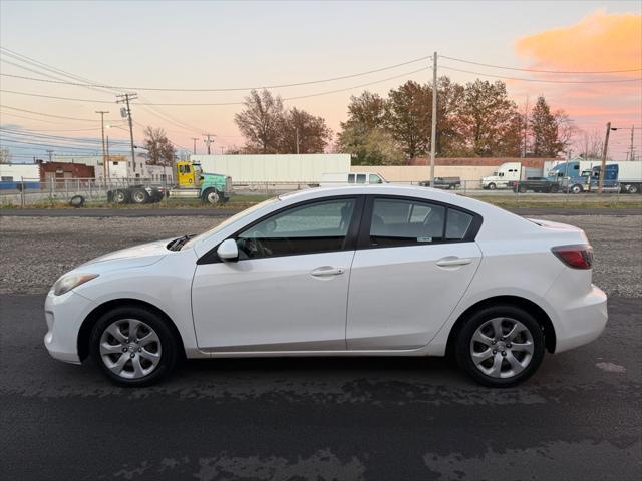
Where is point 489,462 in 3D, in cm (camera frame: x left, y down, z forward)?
(-101, 133, 278)

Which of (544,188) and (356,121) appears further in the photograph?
(356,121)

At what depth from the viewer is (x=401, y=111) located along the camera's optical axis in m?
78.1

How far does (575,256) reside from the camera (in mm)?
3664

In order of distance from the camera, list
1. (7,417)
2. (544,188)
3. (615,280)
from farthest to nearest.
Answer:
(544,188) > (615,280) > (7,417)

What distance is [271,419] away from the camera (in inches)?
129

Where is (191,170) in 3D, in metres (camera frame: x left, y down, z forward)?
(8.58, -4.60, 30.67)

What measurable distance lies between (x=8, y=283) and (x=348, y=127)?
234 ft

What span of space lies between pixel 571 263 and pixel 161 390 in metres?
3.40

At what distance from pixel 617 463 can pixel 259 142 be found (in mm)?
80246

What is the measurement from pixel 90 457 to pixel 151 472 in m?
0.45

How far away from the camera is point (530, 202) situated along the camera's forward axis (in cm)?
2802

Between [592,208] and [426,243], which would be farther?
[592,208]

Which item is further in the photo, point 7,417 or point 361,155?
point 361,155

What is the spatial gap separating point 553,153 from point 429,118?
22.6 m

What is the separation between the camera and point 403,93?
78.4 metres

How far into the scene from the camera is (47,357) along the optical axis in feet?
14.4

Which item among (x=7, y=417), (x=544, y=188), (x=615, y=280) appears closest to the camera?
(x=7, y=417)

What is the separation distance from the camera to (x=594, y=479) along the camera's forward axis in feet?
8.59

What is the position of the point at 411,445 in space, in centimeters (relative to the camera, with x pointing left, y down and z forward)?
(-58, 130, 295)

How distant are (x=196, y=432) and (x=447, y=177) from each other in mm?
55052

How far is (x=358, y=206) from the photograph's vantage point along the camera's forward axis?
3.75 meters

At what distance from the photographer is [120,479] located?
8.59 feet
